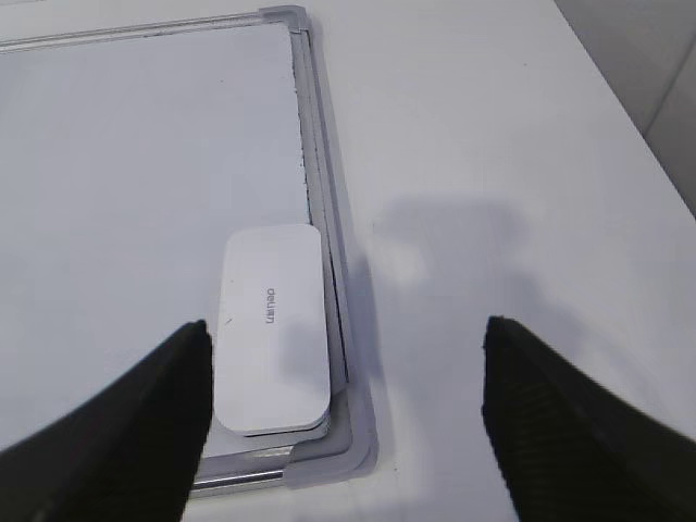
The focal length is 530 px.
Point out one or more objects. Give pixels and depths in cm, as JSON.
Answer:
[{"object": "white eraser", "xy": [272, 326], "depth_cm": 29.7}]

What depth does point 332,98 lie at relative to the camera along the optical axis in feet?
1.539

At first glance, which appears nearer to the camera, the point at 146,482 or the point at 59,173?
the point at 146,482

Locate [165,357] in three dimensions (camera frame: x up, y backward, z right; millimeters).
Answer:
(-21, -99, -34)

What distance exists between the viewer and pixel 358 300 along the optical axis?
1.130 feet

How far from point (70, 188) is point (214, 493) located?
0.260m

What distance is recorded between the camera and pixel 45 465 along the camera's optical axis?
2.71 inches

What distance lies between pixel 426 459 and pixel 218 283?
169mm

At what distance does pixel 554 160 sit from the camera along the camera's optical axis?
16.37 inches

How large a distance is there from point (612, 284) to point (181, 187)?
31.1cm

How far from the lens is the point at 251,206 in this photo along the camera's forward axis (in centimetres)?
38.9

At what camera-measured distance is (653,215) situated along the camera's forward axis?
0.381m

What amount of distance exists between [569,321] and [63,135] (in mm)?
413

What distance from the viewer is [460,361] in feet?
1.045

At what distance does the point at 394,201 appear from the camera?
15.54 inches

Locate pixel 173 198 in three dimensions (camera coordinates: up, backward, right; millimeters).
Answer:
(32, -399, -132)

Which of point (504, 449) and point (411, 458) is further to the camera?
point (411, 458)

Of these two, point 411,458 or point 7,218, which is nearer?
point 411,458
